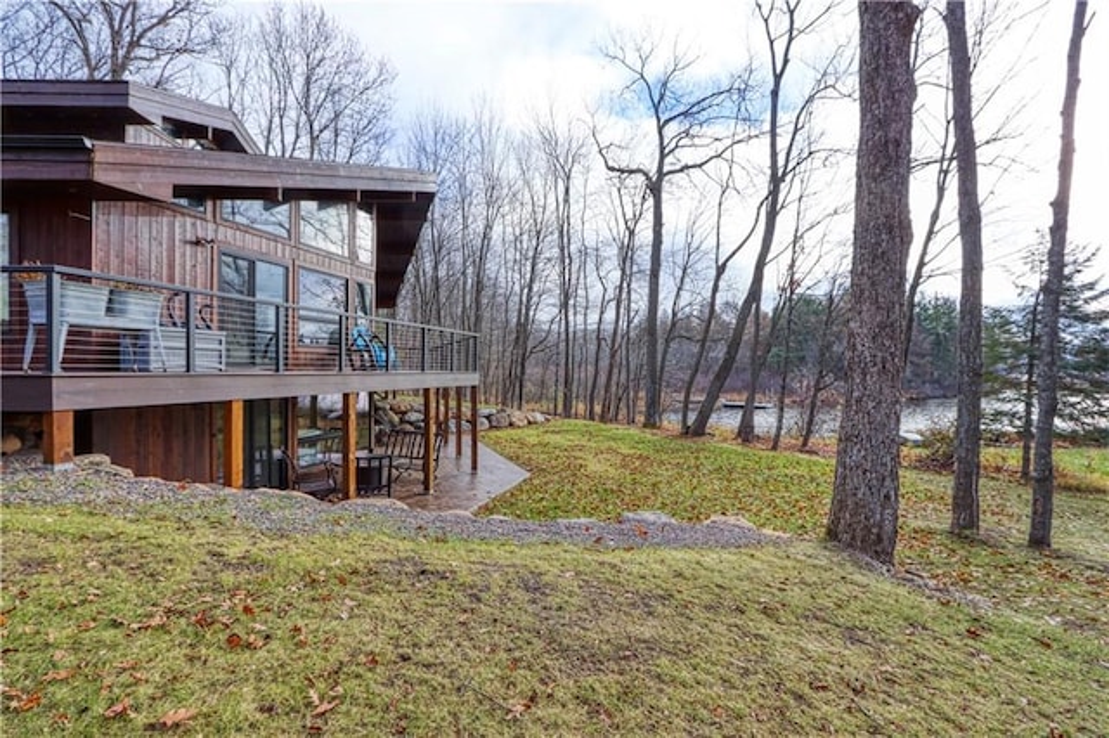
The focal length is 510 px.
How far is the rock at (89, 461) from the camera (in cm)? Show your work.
Endpoints: (72, 462), (111, 462)
Real size ≈ 38.0 cm
Size in the image = 111 - 72 = 39 px
Depth = focal length · real size / size in the image = 510 · 38.0 / 39 = 496.9 cm
